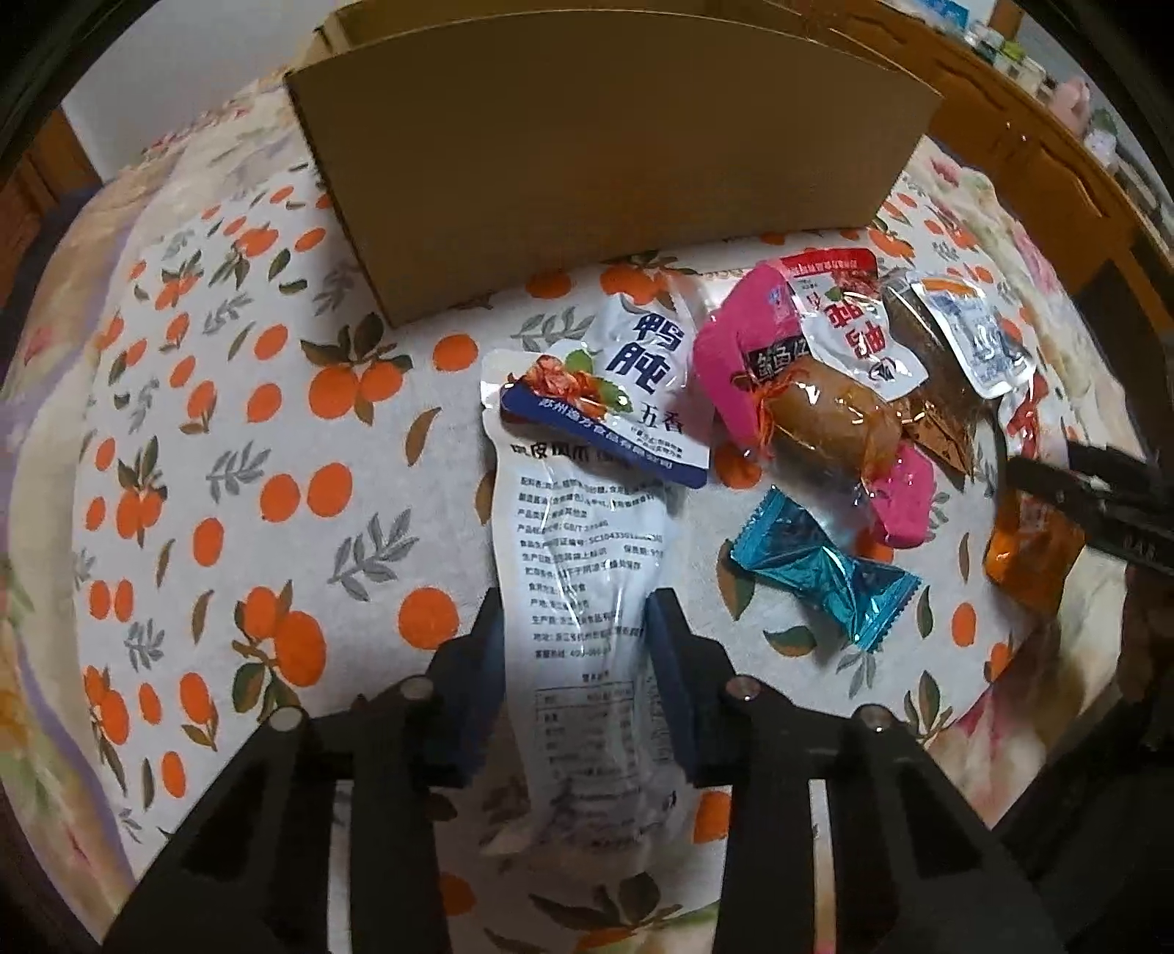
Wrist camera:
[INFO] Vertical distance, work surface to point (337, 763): 70 mm.
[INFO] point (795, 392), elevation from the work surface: 29 mm.
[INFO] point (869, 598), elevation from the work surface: 23 mm.
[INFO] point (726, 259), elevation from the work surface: 0 mm.
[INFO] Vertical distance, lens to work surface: 148 mm.
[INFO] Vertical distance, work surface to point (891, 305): 16 mm.
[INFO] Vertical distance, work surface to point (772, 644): 0 mm.
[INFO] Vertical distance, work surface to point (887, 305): 16 mm.
